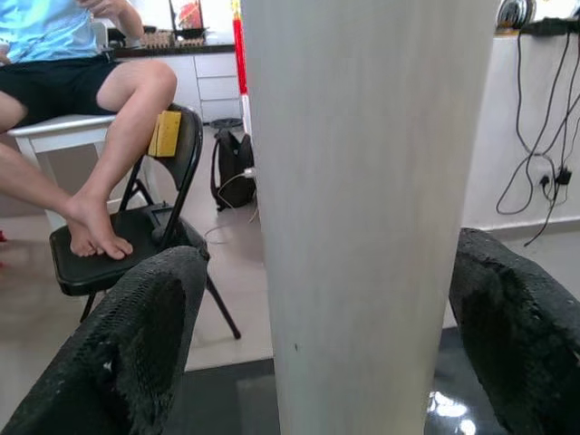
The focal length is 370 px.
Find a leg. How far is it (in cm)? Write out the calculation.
Position in the image: (138, 91)
Endpoints: (96, 239), (144, 62)
Size in pixels = √((144 - 96)² + (239 - 62)²) = 183 px
True size ≈ 47.2 cm
Distance = focal length · true size / size in pixels = 370 · 47.2 / 183 = 95.4 cm
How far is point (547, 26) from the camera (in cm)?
103.6
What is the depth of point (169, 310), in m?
0.076
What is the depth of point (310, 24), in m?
0.049
